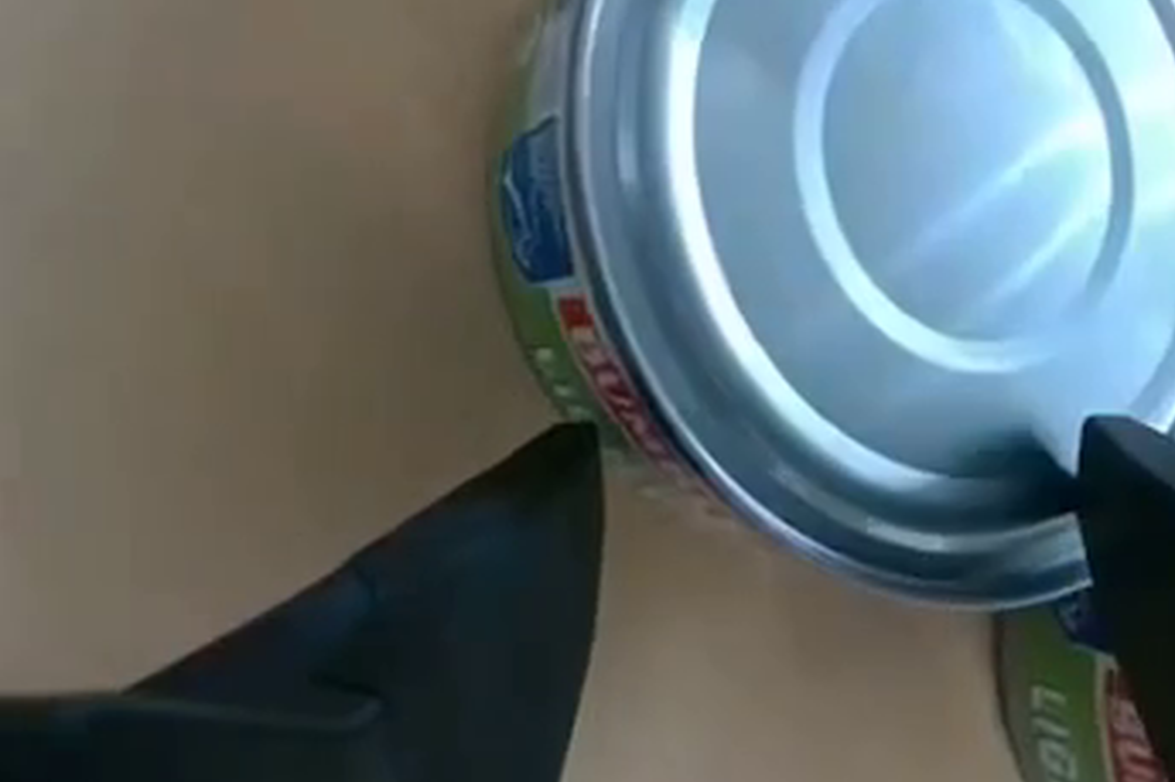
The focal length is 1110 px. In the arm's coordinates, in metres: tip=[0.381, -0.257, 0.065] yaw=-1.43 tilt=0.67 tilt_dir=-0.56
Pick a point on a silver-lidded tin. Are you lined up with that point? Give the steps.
Silver-lidded tin: pixel (930, 165)
Going straight down, the gripper lands at: (854, 466)
Offset right in the image ≈ 0.002 m
Offset up in the image ≈ 0.028 m
Image right, in the arm's axes = (cos(yaw), sin(yaw)) = (cos(-1.43), sin(-1.43)) = (0.140, -0.990)
Image up, in the arm's axes = (-sin(yaw), cos(yaw)) = (0.990, 0.140)
Move = offset right · image right + offset up · image up = 0.002 · (0.140, -0.990) + 0.028 · (0.990, 0.140) = (0.028, 0.002) m
New position = tip + move = (0.381, -0.257) + (0.028, 0.002) = (0.409, -0.255) m
Length of the move = √(0.028² + 0.002²) = 0.028 m
Lined up (within 0.02 m)? 0.028 ≥ 0.02, so no
